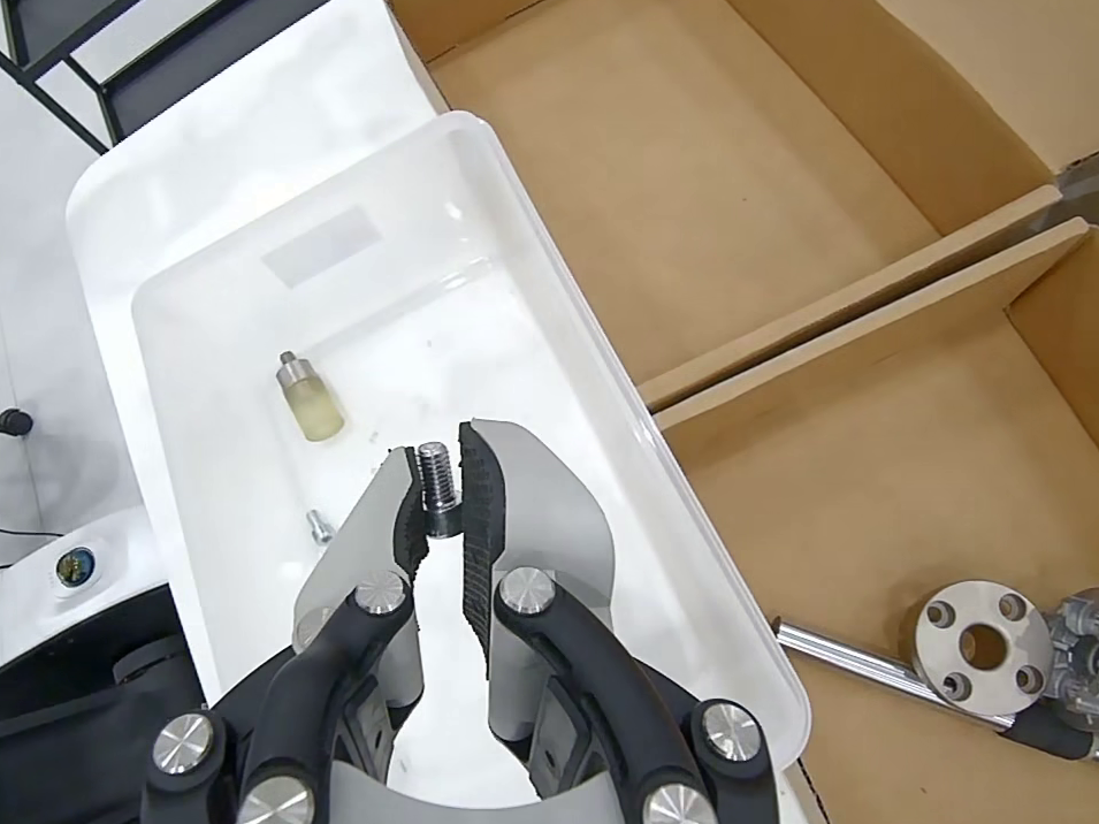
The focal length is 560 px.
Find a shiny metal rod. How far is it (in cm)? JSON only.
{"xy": [862, 663], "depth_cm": 24.6}
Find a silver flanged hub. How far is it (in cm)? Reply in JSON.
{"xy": [985, 650], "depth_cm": 23.4}
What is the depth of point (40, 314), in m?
1.340
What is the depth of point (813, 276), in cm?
29.7
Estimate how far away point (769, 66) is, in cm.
33.2
